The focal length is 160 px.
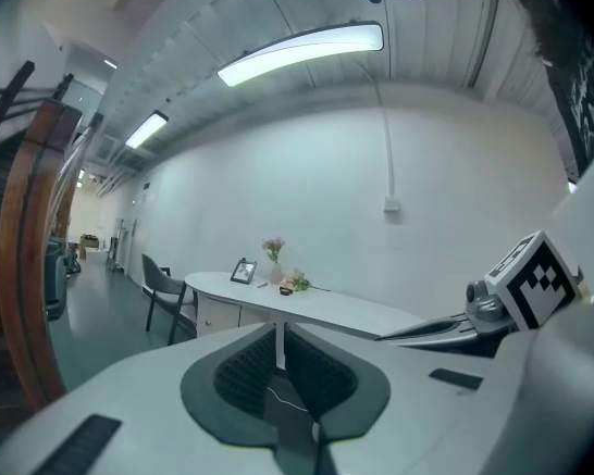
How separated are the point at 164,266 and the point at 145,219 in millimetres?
1347

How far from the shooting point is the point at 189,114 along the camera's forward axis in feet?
5.875

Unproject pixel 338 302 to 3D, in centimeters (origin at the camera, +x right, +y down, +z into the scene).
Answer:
(22.2, 33.8, 81.7)

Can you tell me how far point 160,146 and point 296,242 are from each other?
349.0 centimetres

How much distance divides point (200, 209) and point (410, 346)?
79.24 inches

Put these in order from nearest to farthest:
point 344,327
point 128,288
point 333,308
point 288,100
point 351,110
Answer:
point 344,327 < point 333,308 < point 351,110 < point 288,100 < point 128,288

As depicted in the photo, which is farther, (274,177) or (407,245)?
(274,177)

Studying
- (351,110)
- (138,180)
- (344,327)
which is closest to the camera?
(344,327)

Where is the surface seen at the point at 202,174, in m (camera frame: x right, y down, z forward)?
(-1.150, -0.796, 1.777)

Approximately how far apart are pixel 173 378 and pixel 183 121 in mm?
3140

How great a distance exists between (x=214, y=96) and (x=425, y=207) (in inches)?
98.10

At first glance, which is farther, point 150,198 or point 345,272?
point 150,198

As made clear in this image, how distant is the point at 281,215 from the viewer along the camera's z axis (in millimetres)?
1297

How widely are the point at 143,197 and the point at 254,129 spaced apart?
2.888 m

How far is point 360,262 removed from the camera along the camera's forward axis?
1048 millimetres

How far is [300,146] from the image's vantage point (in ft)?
4.388

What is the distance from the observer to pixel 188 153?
2.027 meters

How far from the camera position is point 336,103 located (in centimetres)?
128.4

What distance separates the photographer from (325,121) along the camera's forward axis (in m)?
1.291

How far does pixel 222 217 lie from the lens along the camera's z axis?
1525mm

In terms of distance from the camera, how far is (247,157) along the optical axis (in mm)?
1541

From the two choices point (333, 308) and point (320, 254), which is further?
point (320, 254)

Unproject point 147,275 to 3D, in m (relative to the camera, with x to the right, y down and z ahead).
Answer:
(-1.203, 0.307, 1.005)
